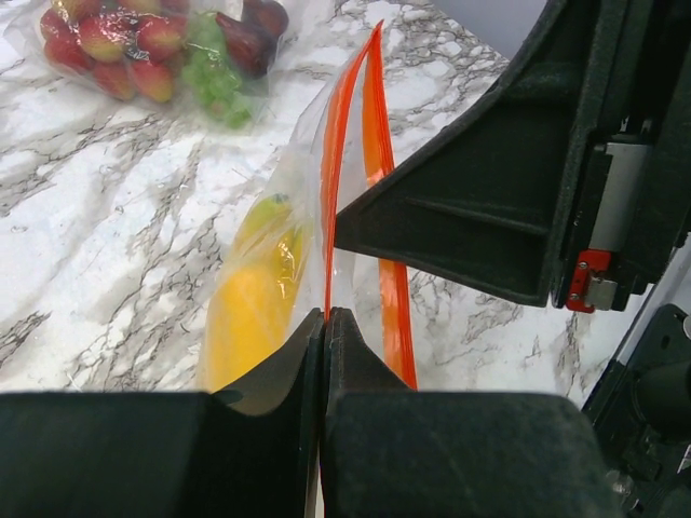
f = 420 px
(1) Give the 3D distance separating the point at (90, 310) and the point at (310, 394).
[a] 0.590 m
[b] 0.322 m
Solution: [b] 0.322 m
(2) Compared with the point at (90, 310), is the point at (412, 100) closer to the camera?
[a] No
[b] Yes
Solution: [a] No
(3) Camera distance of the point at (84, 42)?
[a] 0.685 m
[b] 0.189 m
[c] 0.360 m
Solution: [c] 0.360 m
